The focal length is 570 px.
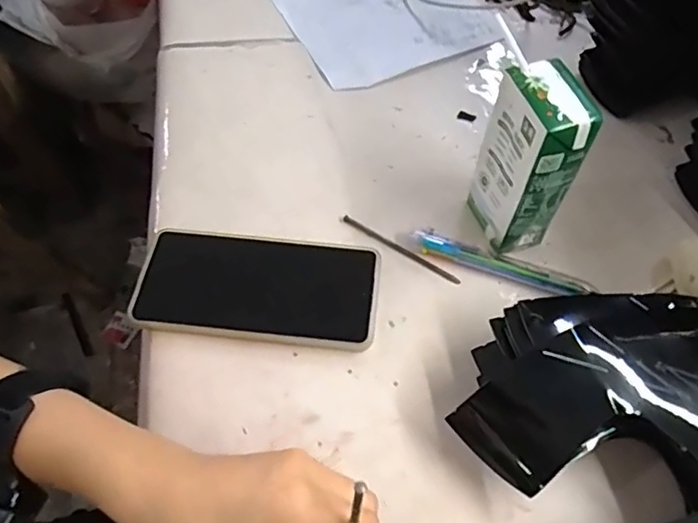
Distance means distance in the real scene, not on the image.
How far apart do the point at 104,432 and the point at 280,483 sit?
0.10 meters

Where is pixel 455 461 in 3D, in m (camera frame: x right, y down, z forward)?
(0.064, 0.119, 0.344)

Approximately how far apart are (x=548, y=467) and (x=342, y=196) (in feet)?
0.78

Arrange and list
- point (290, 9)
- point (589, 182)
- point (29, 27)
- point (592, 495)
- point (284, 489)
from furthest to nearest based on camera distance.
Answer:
point (29, 27) > point (290, 9) > point (589, 182) > point (592, 495) > point (284, 489)

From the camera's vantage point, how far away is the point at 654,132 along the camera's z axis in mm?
479

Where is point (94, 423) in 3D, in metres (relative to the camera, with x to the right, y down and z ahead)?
(-0.130, 0.082, 0.294)

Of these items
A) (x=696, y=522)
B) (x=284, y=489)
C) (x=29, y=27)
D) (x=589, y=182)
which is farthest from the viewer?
(x=29, y=27)

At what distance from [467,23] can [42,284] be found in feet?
3.34

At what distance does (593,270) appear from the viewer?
1.382ft

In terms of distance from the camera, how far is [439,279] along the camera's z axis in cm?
40.6

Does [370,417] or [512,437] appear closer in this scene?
[512,437]

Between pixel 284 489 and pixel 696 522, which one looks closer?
pixel 284 489

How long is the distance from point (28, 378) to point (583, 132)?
32.6cm

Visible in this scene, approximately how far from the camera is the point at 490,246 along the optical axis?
41.2cm

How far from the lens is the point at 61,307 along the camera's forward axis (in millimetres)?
1163

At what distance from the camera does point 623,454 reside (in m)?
0.34

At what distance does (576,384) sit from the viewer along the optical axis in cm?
31.1

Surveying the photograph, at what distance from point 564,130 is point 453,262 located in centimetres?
13.0

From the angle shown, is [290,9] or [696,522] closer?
[696,522]

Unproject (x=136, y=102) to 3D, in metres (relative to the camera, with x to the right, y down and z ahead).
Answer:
(-0.425, -0.319, 1.121)

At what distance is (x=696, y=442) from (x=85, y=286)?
3.680ft

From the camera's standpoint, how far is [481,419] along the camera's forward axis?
318 mm

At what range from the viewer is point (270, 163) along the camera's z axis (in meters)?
0.45
